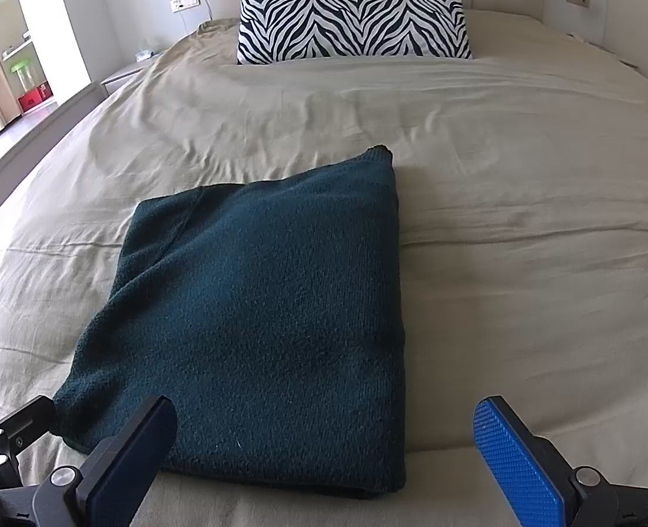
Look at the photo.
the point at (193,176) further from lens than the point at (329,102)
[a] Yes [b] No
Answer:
b
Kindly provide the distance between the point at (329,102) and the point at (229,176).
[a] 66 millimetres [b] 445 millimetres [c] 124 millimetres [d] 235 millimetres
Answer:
d
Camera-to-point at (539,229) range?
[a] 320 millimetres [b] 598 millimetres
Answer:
a
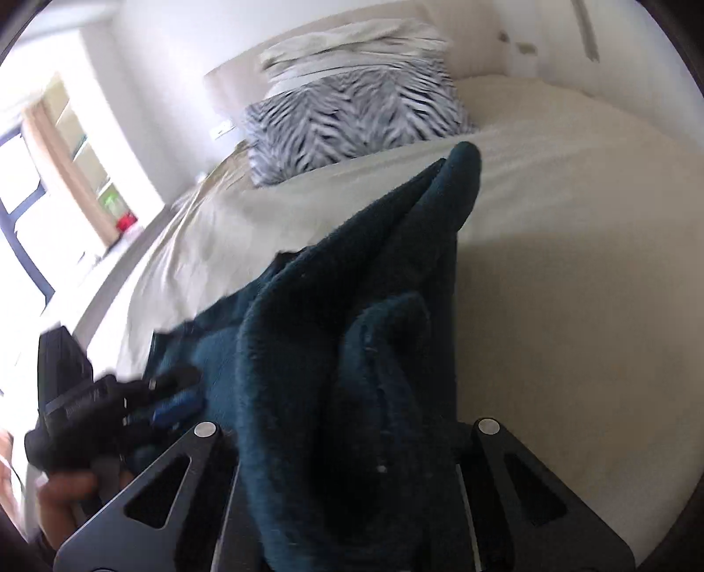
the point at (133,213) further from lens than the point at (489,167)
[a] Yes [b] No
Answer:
a
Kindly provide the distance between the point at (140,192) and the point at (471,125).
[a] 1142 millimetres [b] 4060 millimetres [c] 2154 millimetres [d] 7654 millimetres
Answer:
c
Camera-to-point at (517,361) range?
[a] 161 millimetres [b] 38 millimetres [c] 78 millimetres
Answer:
a
